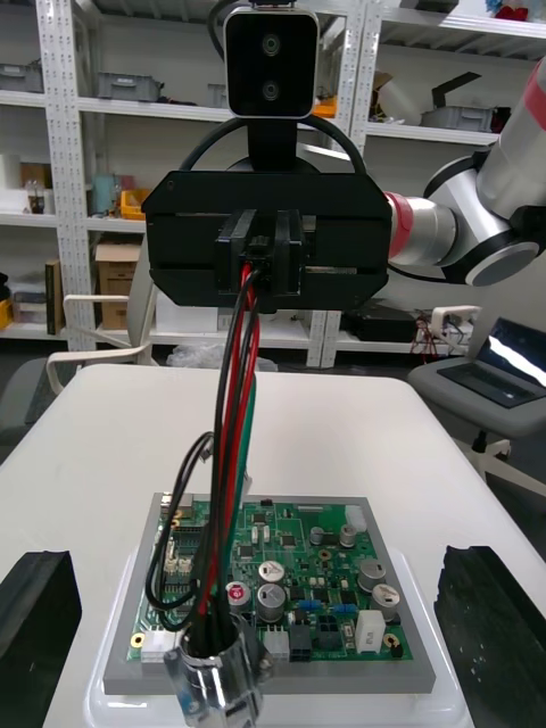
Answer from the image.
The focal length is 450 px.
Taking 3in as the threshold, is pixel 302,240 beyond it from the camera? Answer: Yes
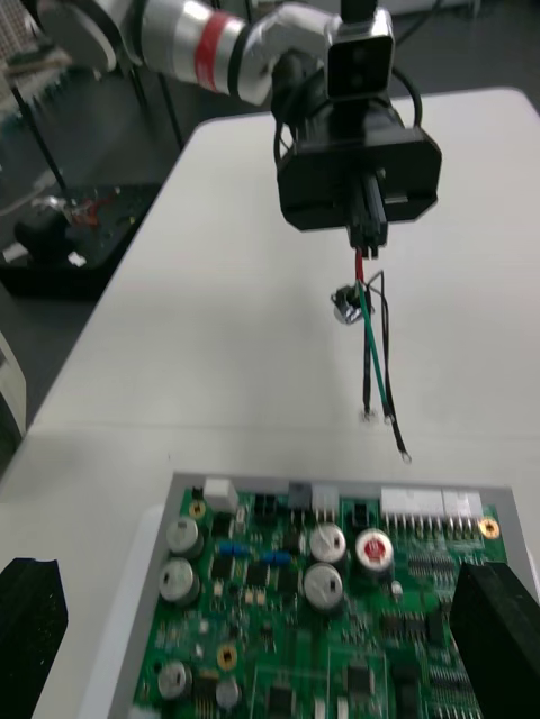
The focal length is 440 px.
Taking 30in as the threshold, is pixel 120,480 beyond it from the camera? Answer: No
